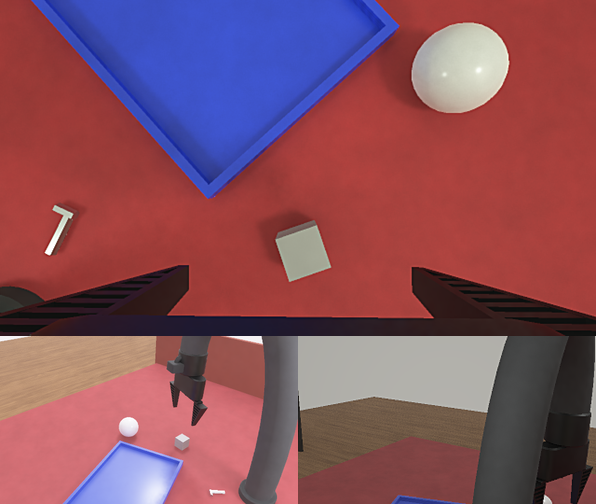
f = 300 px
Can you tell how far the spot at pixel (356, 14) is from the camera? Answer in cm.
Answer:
approximately 26.7 cm
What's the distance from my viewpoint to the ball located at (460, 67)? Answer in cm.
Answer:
approximately 20.5 cm
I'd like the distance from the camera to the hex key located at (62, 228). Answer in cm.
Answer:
approximately 25.3 cm
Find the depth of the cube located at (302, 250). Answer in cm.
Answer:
approximately 22.7 cm
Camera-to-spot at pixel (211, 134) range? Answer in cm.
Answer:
approximately 26.1 cm
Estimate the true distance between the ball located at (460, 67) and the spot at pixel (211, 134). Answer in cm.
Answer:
approximately 19.6 cm
